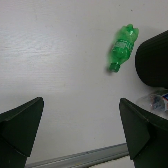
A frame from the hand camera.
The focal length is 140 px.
i need the depth for the green bottle @ 123,47
0.410 m
What is the distance between the point at 76,90 and the green bottle @ 123,47, measured point to point?
0.190 m
For this image, determine the depth of the point at 79,144.
0.402 m
